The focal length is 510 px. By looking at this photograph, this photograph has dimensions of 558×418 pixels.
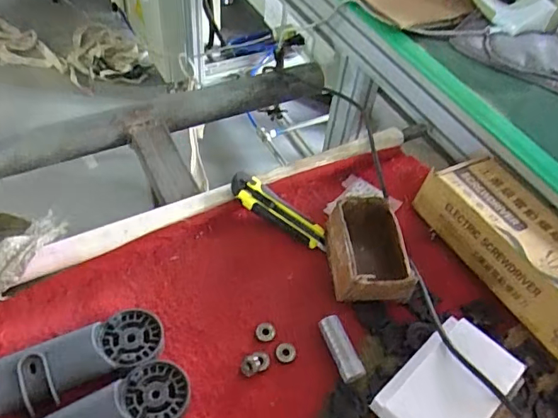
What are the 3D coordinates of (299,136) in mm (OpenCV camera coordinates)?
(74, -262, 1825)

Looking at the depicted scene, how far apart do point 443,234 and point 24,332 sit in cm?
52.4

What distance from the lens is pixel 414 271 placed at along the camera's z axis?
0.58 meters

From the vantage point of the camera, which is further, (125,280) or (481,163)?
(481,163)

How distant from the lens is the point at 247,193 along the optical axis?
66.7cm

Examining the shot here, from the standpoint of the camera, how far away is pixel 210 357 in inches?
21.76

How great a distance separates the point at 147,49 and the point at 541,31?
1.63 m

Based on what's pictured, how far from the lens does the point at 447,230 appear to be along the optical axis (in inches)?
26.51

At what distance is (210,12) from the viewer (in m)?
2.00

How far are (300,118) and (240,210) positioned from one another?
1164 mm

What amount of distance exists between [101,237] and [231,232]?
160 mm

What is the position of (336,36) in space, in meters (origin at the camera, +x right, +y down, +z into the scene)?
(0.114, -0.343, 1.007)

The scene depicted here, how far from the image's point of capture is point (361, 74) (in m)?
1.01

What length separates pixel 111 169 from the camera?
5.601 ft

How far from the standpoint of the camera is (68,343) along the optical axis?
50.5 cm

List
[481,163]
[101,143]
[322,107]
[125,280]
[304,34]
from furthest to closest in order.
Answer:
[322,107] > [304,34] > [101,143] > [481,163] > [125,280]

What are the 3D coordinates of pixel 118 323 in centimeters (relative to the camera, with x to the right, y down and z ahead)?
(-17.2, 12.3, 54.4)

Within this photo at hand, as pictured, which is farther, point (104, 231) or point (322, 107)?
point (322, 107)

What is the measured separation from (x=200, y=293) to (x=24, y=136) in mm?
362

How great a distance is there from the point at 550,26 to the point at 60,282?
892 millimetres

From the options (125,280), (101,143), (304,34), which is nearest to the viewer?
(125,280)

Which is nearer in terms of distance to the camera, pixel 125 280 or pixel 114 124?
pixel 125 280

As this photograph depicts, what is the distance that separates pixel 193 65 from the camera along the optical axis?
5.393ft
